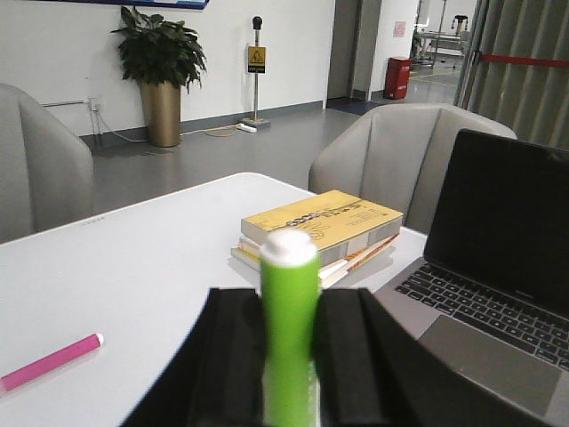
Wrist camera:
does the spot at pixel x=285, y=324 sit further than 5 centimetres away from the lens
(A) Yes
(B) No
(A) Yes
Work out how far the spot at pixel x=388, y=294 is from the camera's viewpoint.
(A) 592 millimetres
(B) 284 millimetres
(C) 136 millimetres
(A) 592 millimetres
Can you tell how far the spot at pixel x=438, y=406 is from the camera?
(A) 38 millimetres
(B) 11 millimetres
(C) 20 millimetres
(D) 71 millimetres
(D) 71 millimetres
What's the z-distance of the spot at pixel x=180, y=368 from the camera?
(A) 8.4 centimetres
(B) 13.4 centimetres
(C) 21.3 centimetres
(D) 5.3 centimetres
(A) 8.4 centimetres
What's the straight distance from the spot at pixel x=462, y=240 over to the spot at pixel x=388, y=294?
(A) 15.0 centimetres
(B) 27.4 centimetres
(A) 15.0 centimetres
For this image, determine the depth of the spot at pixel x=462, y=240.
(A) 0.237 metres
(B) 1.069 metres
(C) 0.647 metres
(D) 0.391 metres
(C) 0.647 metres
